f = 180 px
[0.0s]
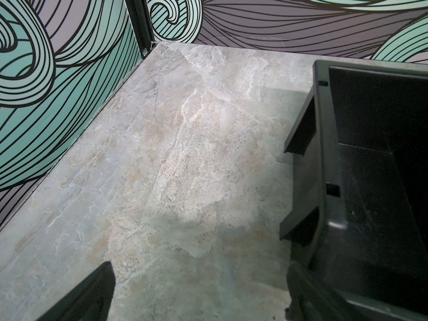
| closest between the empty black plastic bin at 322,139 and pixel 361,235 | the empty black plastic bin at 322,139 |
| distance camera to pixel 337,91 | 176 millimetres |
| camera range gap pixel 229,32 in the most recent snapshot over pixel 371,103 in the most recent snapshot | 197 millimetres |
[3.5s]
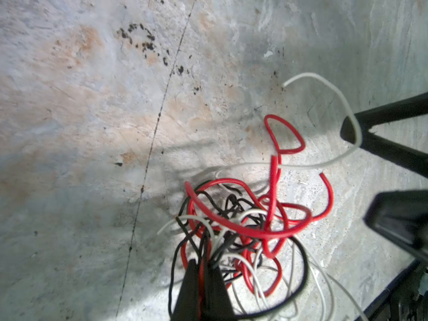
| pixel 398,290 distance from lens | 278 millimetres |
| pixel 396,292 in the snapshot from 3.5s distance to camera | 275 millimetres |
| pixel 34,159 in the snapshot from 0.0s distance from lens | 230 millimetres |
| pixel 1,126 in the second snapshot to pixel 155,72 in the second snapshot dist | 79 millimetres |
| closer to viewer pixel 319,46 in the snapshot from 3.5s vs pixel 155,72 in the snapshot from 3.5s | pixel 155,72 in the snapshot from 3.5s |
